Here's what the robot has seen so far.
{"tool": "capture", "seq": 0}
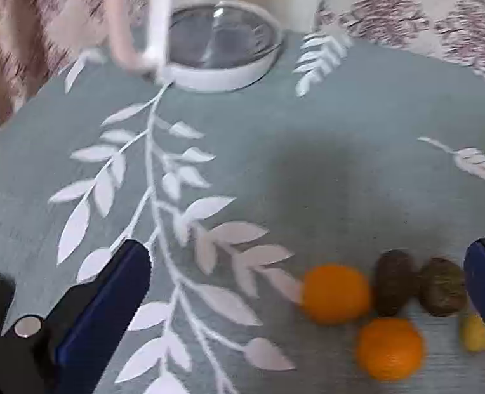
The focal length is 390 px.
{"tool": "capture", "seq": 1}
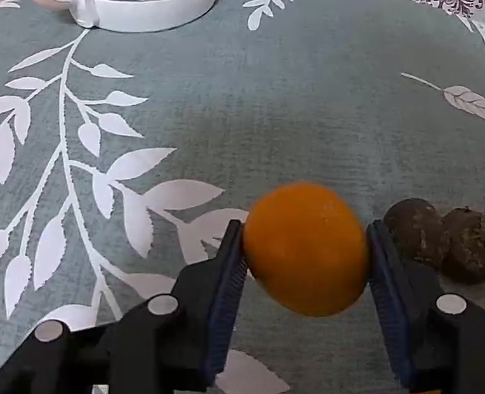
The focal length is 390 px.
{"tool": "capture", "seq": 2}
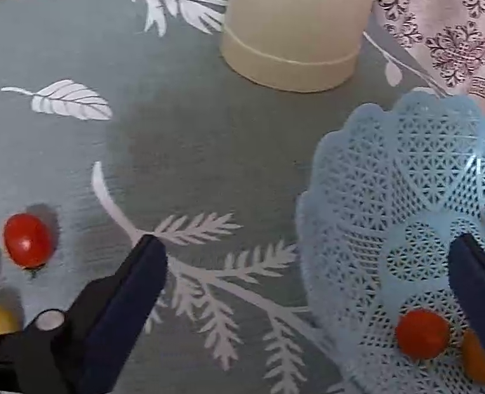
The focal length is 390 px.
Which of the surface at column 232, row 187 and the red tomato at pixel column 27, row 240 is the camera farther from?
The surface at column 232, row 187 is the farther one.
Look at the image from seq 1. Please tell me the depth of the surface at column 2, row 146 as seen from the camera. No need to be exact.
19 centimetres from the camera.
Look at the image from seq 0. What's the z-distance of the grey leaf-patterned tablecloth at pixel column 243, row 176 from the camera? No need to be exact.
About 31 centimetres from the camera.
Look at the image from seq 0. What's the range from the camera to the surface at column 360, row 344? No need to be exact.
Its depth is about 20 centimetres.
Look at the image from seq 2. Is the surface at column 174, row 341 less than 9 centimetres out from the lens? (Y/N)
N.
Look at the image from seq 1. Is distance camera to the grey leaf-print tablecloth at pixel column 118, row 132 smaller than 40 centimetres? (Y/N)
Y.
